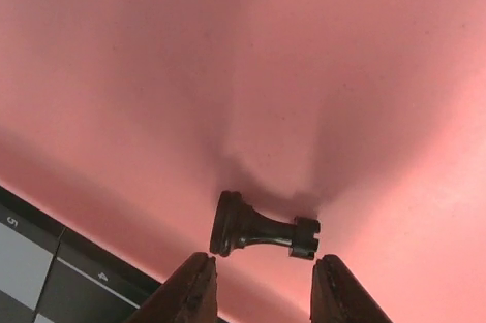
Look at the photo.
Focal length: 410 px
What lateral and vertical jog brings the TCP onto the line toward the square chessboard near column 28, row 293? In inches, please. Just the number. Use signs: + is right and up. (-3.3, -1.5)
How far does the arm still need to advance before the fingertips are even with the square chessboard near column 28, row 293? In inches, please. Just the number. 1.1
